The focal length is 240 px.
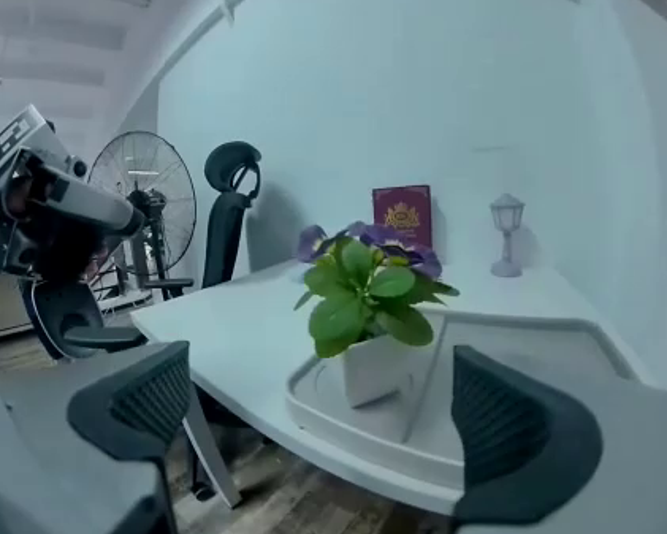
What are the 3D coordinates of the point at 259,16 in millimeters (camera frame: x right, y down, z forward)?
(-331, -1121, 690)

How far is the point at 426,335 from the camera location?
15.0 cm

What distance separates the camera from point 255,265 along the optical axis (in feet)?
3.423

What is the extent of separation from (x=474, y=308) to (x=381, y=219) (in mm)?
353

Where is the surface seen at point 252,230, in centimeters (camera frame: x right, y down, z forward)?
(-35.4, -15.3, 100.2)

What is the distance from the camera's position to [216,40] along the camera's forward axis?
2.791 ft

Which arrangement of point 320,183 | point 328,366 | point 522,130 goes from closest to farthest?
point 328,366 → point 522,130 → point 320,183

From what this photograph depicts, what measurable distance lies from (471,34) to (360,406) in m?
0.840

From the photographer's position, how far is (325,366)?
237 millimetres

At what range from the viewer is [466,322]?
30.2 cm

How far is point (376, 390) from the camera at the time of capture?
7.56 inches

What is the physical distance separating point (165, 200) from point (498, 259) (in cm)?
143.0

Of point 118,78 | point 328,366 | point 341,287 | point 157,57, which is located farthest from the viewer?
point 118,78

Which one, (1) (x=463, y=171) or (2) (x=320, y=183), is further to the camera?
(2) (x=320, y=183)

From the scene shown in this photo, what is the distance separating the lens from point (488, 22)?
0.376 m

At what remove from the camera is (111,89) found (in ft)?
6.286

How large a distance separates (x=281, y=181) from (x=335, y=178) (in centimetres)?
23.8

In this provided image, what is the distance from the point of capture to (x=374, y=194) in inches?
25.36

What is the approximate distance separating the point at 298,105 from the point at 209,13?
971 mm

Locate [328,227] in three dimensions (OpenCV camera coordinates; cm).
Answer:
(-1.6, -13.3, 80.1)

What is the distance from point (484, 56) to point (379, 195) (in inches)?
19.24

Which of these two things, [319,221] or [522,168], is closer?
[522,168]

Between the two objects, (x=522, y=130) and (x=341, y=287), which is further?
(x=522, y=130)
